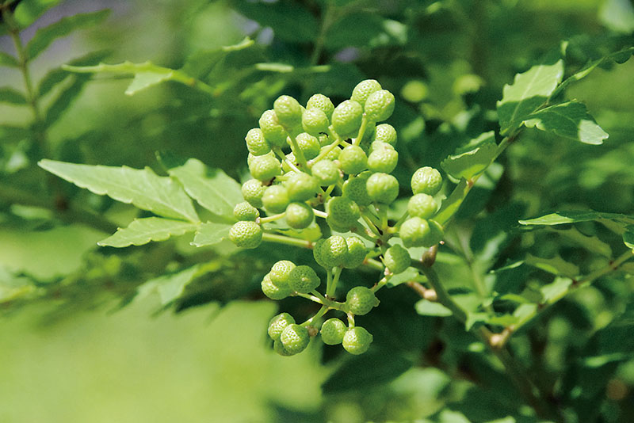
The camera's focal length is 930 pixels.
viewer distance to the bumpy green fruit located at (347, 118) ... 0.129 m
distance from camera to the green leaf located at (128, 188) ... 0.151 m
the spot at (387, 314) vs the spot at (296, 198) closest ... the spot at (296, 198)
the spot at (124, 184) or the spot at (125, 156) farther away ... the spot at (125, 156)
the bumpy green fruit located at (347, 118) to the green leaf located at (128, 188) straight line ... 0.042 m
